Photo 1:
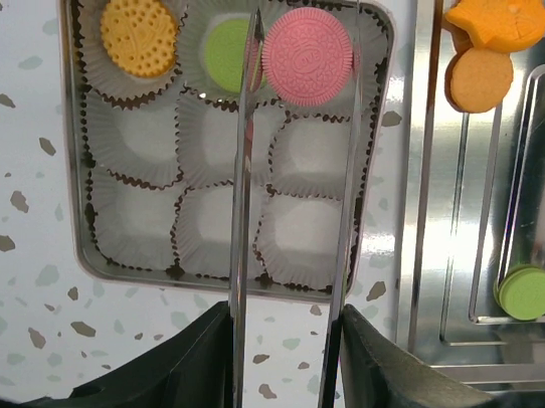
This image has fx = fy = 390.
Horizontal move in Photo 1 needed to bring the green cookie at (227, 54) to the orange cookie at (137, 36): left.
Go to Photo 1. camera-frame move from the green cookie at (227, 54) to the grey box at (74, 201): 9.4 cm to the left, 9.5 cm down and 0.7 cm back
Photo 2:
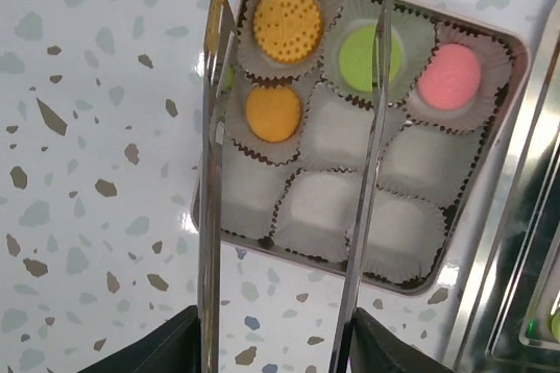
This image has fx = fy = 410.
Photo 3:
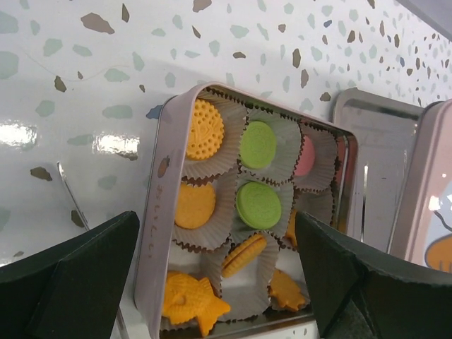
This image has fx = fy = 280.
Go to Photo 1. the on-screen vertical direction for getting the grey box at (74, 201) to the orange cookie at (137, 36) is up
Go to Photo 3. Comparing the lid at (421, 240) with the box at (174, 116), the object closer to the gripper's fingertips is the box.
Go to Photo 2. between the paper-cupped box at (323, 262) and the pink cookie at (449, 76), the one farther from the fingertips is the pink cookie.
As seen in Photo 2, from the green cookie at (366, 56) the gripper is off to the left.
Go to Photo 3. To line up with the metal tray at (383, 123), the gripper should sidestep right.
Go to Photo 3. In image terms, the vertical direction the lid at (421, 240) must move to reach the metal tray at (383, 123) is up.
